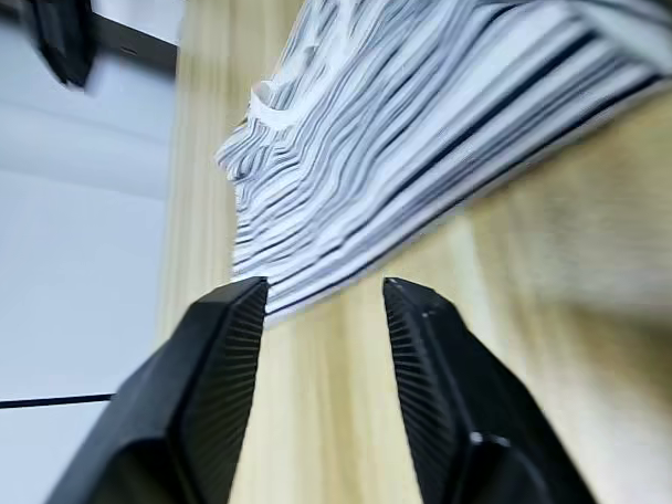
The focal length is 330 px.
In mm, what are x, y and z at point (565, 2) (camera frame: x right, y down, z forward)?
(66, -72, 100)

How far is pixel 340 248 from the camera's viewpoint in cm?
18.5

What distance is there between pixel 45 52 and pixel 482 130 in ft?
0.814

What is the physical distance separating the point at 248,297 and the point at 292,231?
159 mm

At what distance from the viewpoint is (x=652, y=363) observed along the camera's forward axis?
73 millimetres

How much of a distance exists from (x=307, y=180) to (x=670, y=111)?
180 millimetres

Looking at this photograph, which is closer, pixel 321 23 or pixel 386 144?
pixel 386 144

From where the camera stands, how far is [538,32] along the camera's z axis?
0.105 meters

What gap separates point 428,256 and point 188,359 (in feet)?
0.323

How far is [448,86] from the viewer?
0.135 m

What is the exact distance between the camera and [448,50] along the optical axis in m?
0.138

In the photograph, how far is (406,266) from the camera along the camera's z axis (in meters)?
0.142

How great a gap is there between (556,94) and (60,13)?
24.6 centimetres

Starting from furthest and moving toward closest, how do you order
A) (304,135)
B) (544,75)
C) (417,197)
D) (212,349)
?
(304,135) > (417,197) > (544,75) > (212,349)

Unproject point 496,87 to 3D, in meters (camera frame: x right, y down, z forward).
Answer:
(0.054, -0.055, 0.115)

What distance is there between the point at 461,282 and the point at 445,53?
9.2 centimetres

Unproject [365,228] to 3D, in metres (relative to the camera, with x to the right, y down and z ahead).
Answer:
(0.015, -0.012, 0.169)

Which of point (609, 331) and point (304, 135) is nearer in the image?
point (609, 331)

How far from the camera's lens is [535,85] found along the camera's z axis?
0.342 ft

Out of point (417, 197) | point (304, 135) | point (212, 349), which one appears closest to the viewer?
point (212, 349)

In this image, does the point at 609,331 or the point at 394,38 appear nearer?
the point at 609,331

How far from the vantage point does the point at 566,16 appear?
9.9 centimetres

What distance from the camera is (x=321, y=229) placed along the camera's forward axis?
20.7cm
